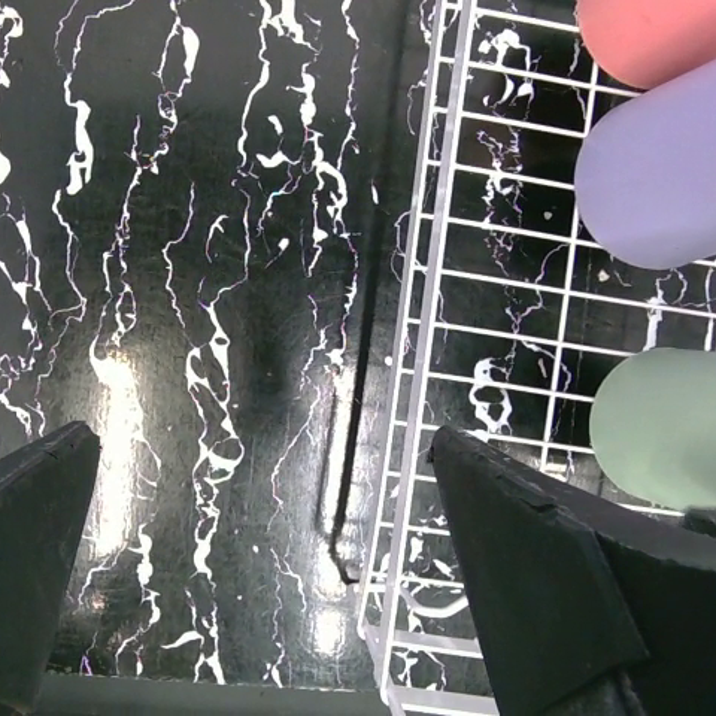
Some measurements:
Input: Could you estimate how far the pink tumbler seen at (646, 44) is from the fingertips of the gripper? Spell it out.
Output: eleven inches
